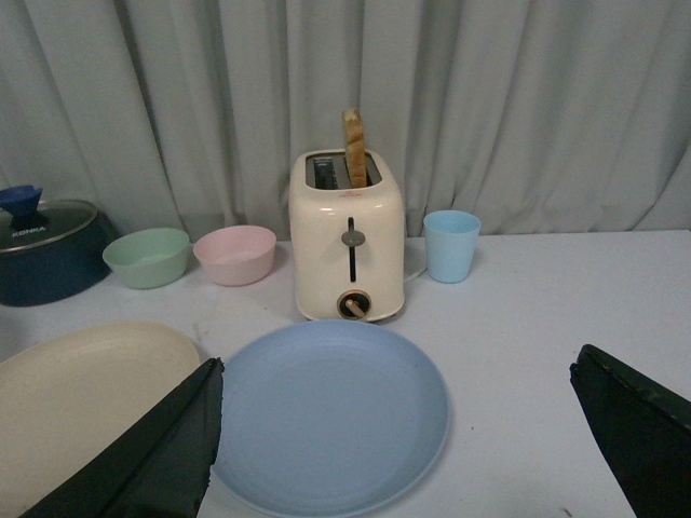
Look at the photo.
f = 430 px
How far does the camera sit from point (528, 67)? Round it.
57 cm
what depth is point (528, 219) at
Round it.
71 cm
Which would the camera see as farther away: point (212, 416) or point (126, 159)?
point (126, 159)
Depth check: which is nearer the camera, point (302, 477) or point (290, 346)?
point (302, 477)
